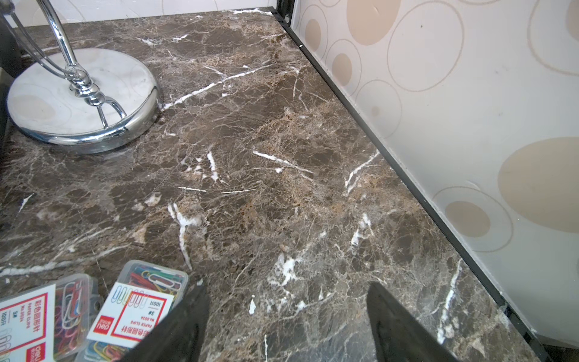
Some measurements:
Tell me if the chrome hook stand at (81, 97) is beyond 47 cm from the camera.
Answer:
No
distance the chrome hook stand at (81, 97) and point (60, 16)
[cm] Digits only.
Answer:
21.2
Does the camera see point (261, 346) at a greater distance than point (54, 80)?
Answer:
No
What's the z-distance of point (503, 229) from the camera in cm? Digits only.
Answer:
28.2
